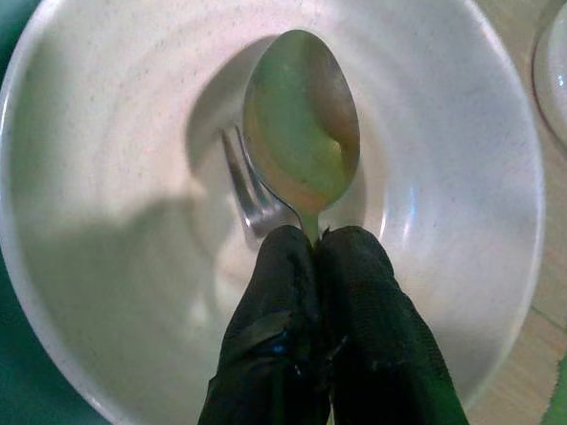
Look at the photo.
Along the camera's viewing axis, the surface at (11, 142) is 3.4 inches out.
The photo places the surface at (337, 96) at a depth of 5.2 inches.
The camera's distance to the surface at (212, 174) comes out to 5.4 inches.
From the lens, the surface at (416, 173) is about 6.0 inches away.
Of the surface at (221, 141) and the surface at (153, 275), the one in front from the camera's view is the surface at (153, 275).
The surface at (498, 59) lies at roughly 4.7 inches from the camera.
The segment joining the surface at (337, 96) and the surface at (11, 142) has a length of 3.7 inches.
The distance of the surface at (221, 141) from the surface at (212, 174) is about 0.5 inches.
